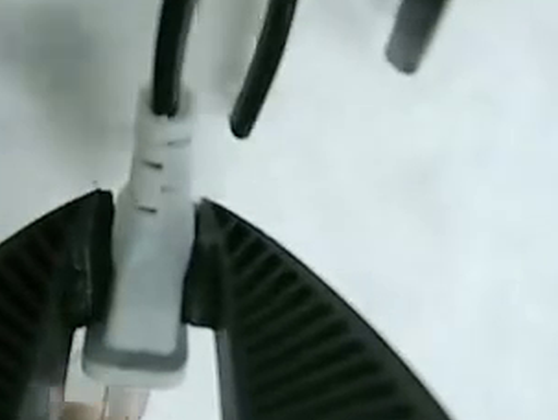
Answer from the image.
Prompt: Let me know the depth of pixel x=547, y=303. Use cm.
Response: 16.8

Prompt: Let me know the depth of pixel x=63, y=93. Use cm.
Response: 12.8

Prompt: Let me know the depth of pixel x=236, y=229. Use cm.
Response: 12.5

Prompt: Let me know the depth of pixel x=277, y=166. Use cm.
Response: 14.1

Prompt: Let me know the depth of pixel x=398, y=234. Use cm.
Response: 15.4

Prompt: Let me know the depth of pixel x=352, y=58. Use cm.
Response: 12.4

